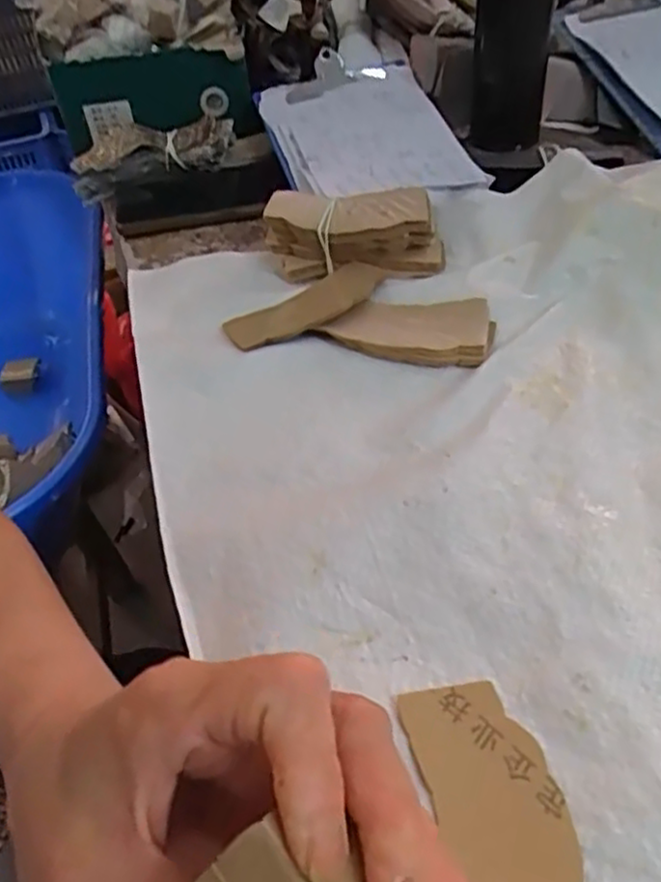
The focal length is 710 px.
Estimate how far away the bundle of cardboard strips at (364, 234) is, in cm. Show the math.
Edge pixels: (266, 239), (435, 229)
Actual size ≈ 12.0 cm
Size in pixels = sqrt((435 - 266)^2 + (239 - 229)^2) = 169 px
Depth = focal length * actual size / size in pixels = 710 * 12.0 / 169 = 50.4 cm
